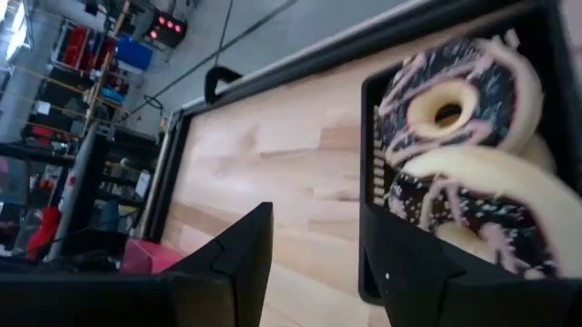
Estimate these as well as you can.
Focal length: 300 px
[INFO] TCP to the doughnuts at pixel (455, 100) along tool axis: 6.3 centimeters
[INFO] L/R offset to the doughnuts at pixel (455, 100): 7.7 centimeters to the right
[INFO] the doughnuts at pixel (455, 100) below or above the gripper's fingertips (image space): above
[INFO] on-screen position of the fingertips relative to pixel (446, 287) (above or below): above
